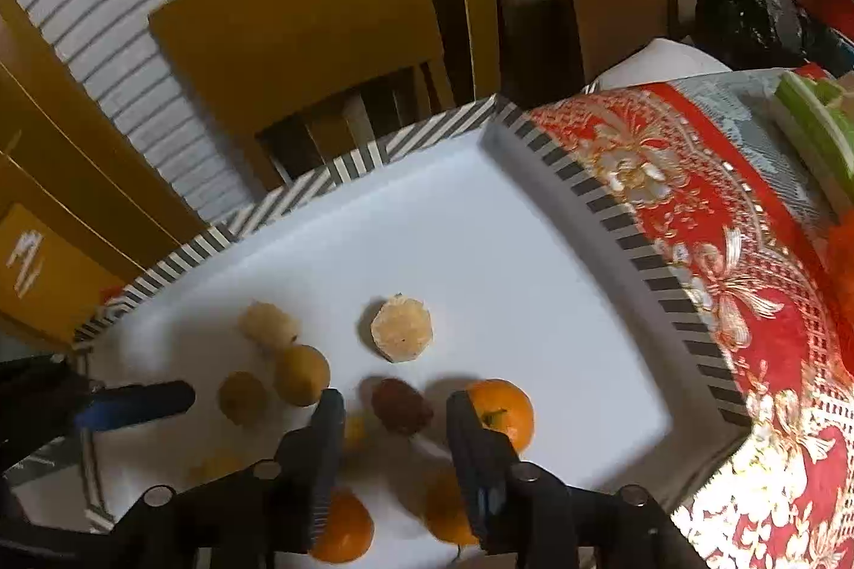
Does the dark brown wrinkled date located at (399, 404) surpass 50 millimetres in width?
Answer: no
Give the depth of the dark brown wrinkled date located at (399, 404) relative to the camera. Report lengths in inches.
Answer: about 6 inches
